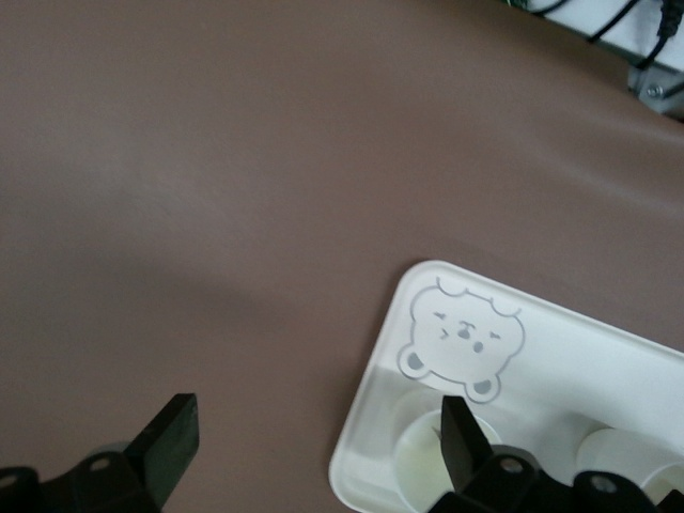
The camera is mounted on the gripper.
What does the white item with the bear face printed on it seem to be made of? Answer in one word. Plastic
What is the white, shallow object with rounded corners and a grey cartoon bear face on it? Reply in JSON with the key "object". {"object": "tray"}
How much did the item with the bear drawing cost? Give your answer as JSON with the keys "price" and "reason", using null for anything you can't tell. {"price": null, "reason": "I can't tell the price from the photo; no price is shown."}
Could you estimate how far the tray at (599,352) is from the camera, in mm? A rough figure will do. 360 mm
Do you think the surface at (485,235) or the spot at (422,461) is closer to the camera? The spot at (422,461)
